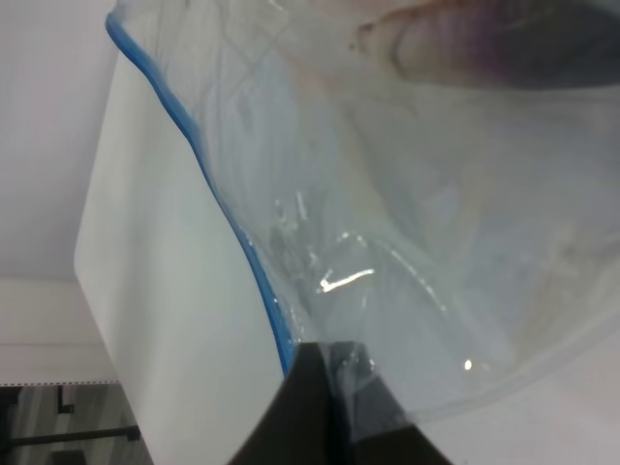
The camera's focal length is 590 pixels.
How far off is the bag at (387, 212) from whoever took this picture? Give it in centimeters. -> 27.5 centimetres
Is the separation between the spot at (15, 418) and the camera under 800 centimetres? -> yes
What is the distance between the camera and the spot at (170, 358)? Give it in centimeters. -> 43.6 centimetres
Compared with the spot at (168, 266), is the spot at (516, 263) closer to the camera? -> yes
